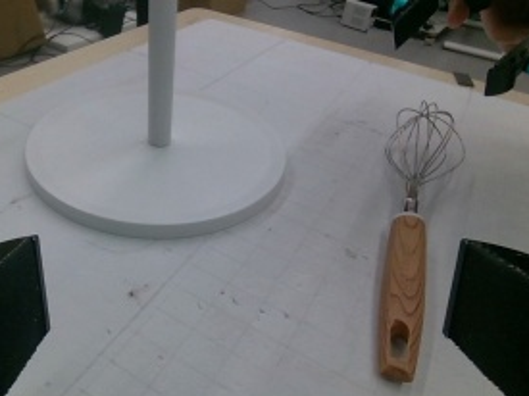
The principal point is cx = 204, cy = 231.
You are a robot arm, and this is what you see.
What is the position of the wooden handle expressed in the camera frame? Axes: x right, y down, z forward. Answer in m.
[0.110, 0.038, 0.232]

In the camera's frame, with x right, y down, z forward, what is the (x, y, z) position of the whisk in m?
[0.200, -0.069, 0.385]

